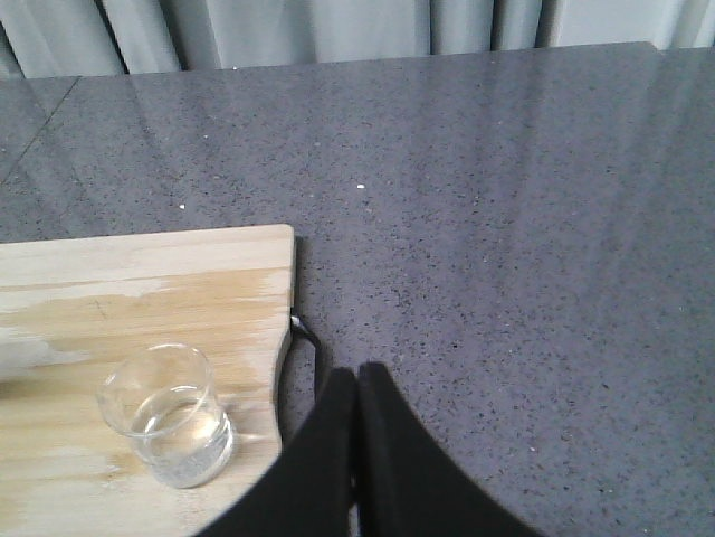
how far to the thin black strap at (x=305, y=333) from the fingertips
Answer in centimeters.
23.5 cm.
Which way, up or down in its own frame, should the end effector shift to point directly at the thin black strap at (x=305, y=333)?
Down.
